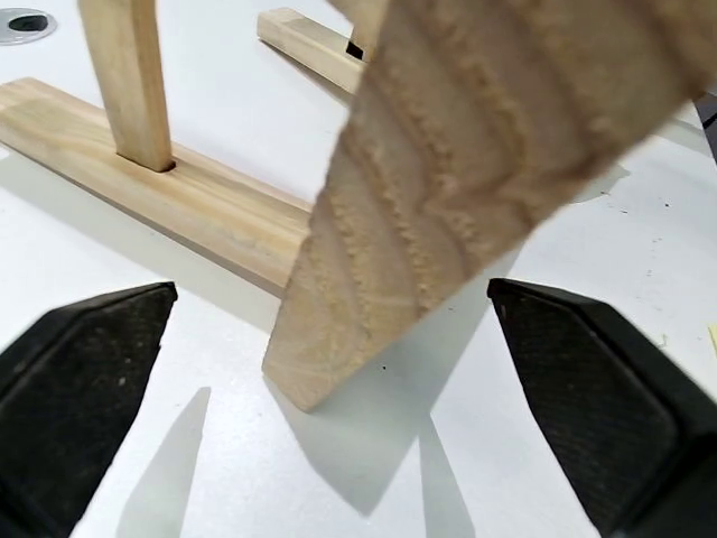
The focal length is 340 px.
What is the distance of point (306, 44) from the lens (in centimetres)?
28.2

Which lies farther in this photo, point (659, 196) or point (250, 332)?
point (659, 196)

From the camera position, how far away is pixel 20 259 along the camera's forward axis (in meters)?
0.14

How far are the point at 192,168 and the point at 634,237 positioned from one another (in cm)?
28.7

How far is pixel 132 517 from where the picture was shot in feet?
0.34

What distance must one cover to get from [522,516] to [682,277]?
0.20 meters

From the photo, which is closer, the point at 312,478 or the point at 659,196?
the point at 312,478

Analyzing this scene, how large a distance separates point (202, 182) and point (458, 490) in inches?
6.71

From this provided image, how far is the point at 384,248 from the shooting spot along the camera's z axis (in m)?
0.07

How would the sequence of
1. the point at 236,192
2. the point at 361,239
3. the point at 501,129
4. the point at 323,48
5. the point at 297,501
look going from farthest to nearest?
the point at 323,48
the point at 236,192
the point at 297,501
the point at 361,239
the point at 501,129

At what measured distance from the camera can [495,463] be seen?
13.4 cm

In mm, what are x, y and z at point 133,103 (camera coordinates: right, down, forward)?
(-91, -74, 138)

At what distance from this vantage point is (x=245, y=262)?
0.15m

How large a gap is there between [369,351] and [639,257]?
23.4 centimetres

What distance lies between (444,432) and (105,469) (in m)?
0.11

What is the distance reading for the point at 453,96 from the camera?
2.06 inches

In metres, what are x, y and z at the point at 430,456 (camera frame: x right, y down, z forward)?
(0.028, 0.067, 0.131)

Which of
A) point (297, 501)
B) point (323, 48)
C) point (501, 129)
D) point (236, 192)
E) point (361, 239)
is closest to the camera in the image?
point (501, 129)

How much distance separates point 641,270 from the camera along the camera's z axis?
219mm

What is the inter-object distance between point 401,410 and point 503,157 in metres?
0.11

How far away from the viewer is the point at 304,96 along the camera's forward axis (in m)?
0.26

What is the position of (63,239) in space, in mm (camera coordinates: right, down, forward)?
(-132, -20, 153)

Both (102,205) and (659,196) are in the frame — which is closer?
(102,205)
